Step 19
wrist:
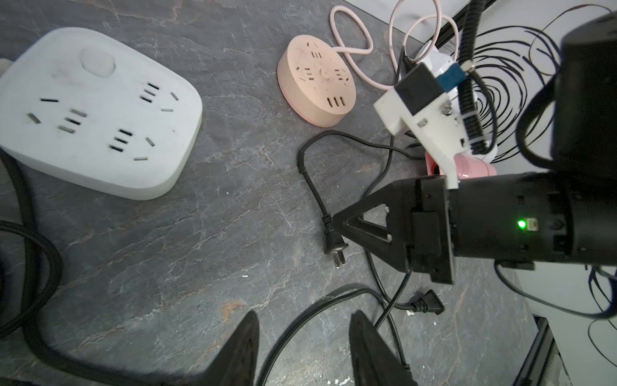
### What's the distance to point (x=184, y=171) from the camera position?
It's about 18.7 cm away.

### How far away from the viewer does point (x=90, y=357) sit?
It's roughly 13.1 cm from the lens.

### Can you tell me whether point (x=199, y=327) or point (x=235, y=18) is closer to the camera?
Point (x=199, y=327) is in front.

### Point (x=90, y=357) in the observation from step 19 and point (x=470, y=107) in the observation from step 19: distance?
Estimated: 30.0 cm.

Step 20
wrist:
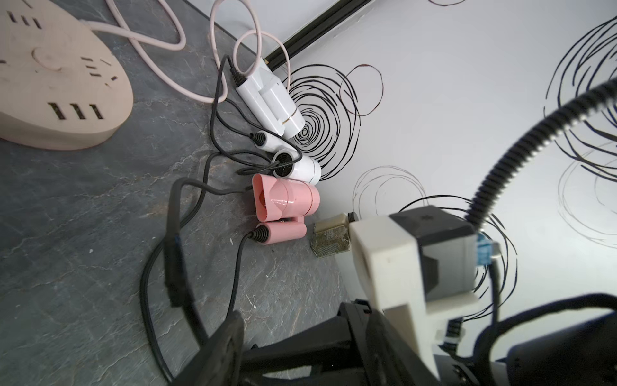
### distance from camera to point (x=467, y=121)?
Looks like 50.3 cm.

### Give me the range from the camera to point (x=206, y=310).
Point (x=206, y=310) sits about 23.5 cm away.

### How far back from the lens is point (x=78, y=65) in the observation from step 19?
About 14.2 cm from the camera.

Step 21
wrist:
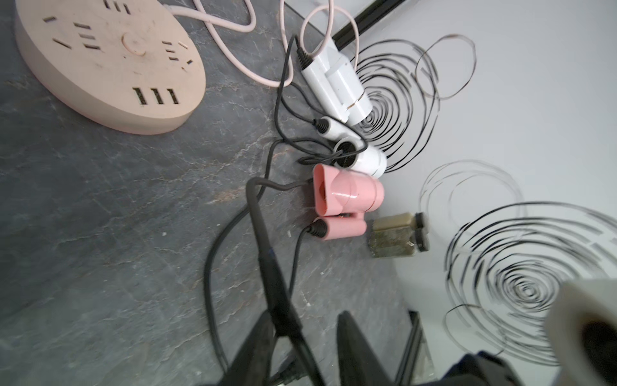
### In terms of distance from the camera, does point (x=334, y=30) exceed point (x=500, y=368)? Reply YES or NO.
YES

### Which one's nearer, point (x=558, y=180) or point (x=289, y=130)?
Point (x=289, y=130) is closer.

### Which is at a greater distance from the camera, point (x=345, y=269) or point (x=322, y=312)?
Point (x=345, y=269), I'd say.

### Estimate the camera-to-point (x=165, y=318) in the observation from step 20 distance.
Estimated at 19.8 cm.

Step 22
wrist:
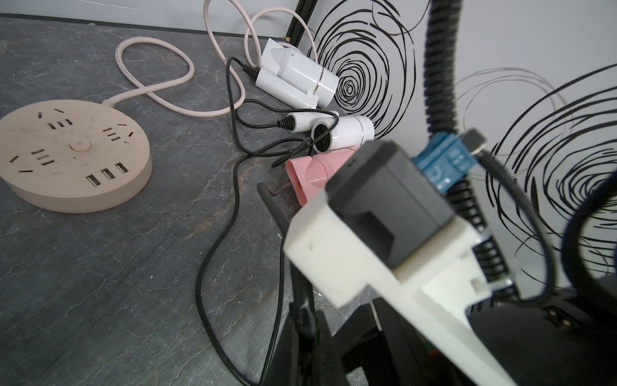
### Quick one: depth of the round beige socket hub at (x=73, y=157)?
Estimated at 19.8 cm.

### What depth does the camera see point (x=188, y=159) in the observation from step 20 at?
It's 27.6 cm away.

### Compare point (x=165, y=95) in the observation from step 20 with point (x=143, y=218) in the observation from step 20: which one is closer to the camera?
Point (x=143, y=218) in the observation from step 20, by the look of it.

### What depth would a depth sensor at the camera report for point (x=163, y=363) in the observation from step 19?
About 14.7 cm.

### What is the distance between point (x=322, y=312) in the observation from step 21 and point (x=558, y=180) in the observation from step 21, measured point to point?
Looks like 49.6 cm.

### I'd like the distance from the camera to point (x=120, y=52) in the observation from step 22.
Estimated at 30.2 cm.

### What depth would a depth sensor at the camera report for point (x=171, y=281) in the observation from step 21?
Maybe 17.1 cm.

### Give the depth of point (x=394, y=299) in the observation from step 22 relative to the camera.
It's roughly 6.4 cm from the lens.

